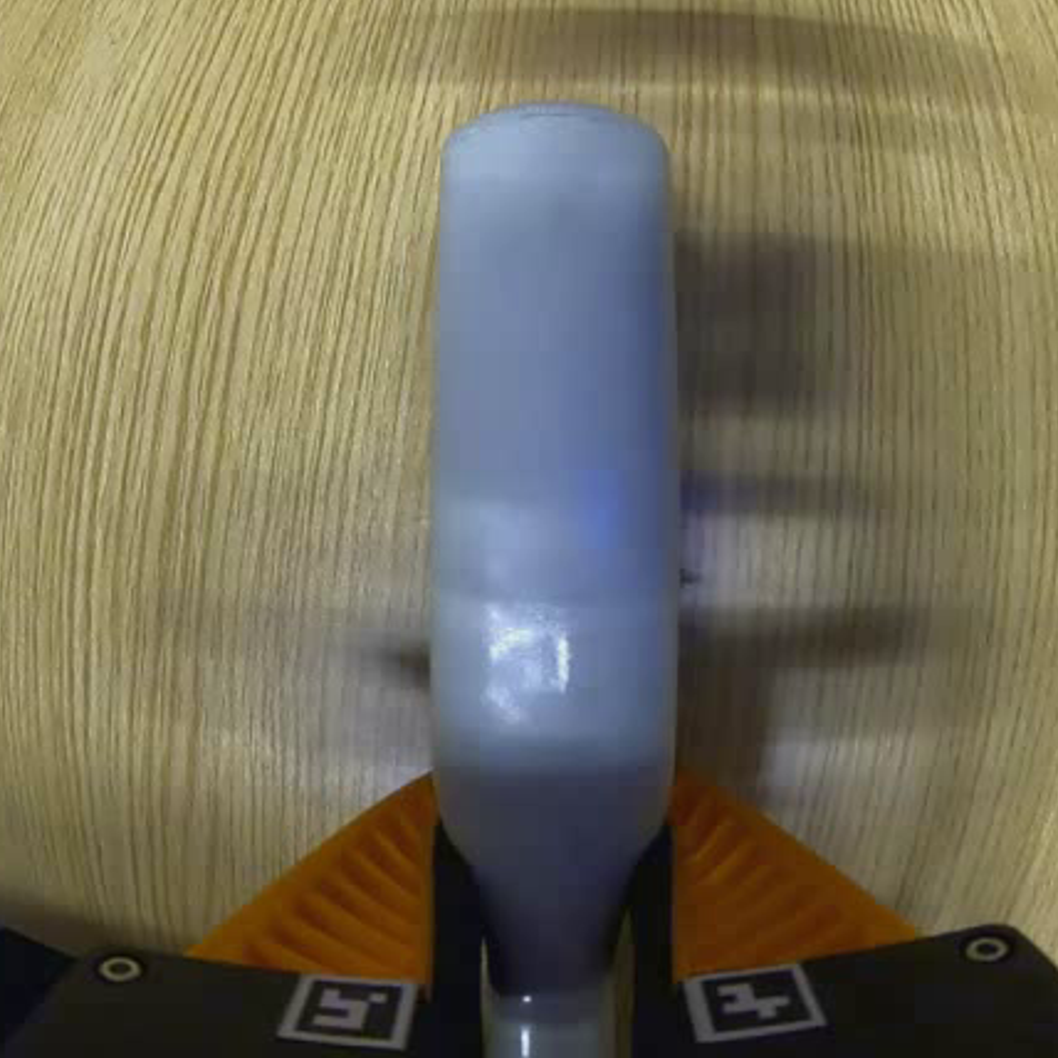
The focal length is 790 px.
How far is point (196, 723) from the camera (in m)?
0.151
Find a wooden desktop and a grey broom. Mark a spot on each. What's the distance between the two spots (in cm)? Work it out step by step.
Wooden desktop: at (53, 384), depth ≈ 16.6 cm
Grey broom: at (552, 512), depth ≈ 9.8 cm
Offset across the image ≈ 11.9 cm
Depth offset = 16.6 - 9.8 = 6.8 cm
Total distance = √(offset across the image² + depth offset²) = √(11.9² + 6.8²) = 13.7 cm
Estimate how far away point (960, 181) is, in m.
0.147
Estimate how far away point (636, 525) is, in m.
0.098
